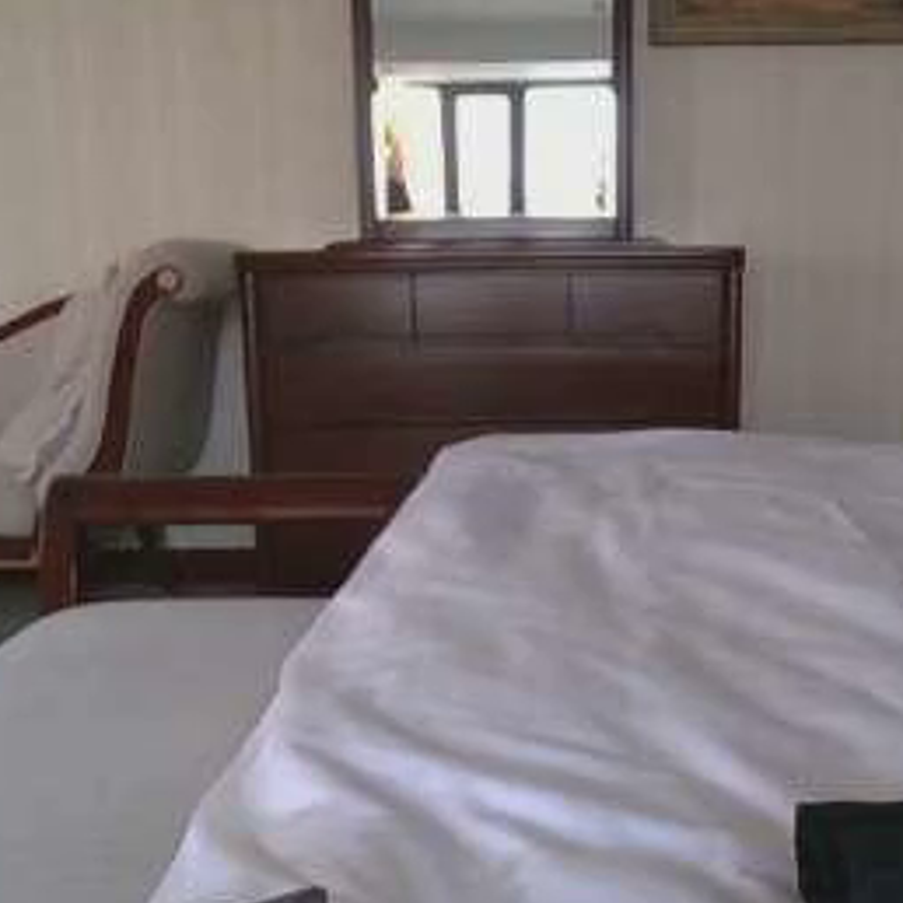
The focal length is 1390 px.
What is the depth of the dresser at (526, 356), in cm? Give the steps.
Physical span: about 113.5 cm
Edge pixels: (248, 362), (738, 353)
Span in the image = sqrt((738 - 248)^2 + (362 - 353)^2) = 490 px
Distance from the camera = focal length * physical span / span in the image = 1390 * 113.5 / 490 = 322.0 cm
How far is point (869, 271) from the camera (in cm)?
363.3
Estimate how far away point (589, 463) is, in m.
1.537
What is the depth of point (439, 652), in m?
0.844
